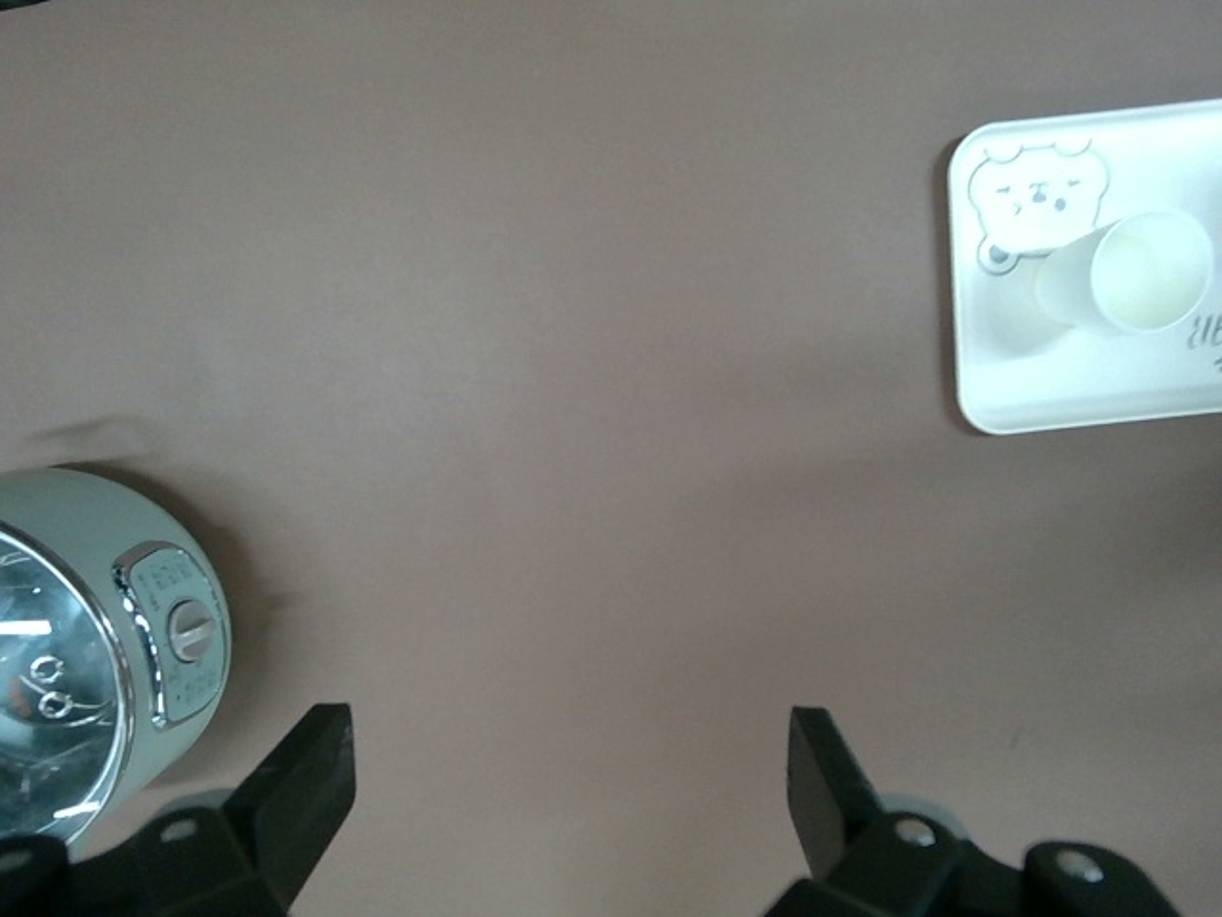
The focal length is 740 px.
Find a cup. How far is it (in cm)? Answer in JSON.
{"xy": [1135, 277], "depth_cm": 47.4}
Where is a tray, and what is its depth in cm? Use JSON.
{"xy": [1041, 182], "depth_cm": 53.3}
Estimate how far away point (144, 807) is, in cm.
59.5
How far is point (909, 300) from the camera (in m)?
0.55
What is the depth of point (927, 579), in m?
0.57
